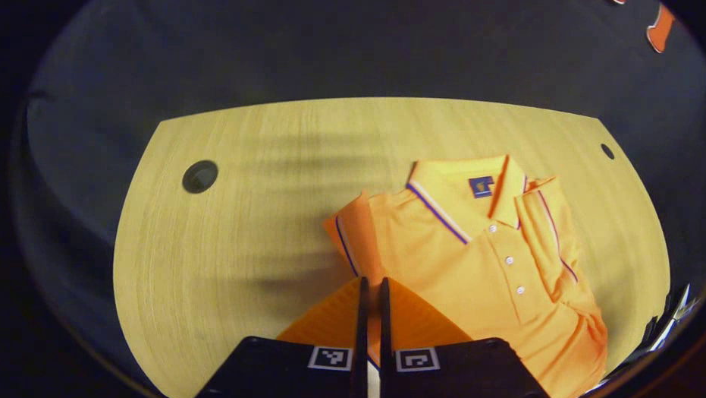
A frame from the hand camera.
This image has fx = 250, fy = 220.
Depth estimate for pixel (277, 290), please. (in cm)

About 23.8cm.

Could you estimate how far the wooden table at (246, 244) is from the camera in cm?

Around 26.4cm.

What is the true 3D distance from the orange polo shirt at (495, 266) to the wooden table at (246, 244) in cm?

~29.3cm

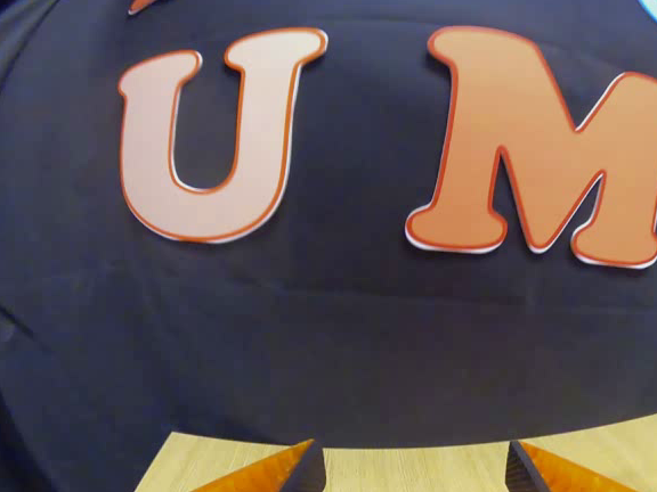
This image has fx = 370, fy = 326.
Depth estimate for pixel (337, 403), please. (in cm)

About 48.6cm.

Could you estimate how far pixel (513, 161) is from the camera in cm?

Around 36.8cm.

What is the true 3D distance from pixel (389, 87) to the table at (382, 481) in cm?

~60.6cm

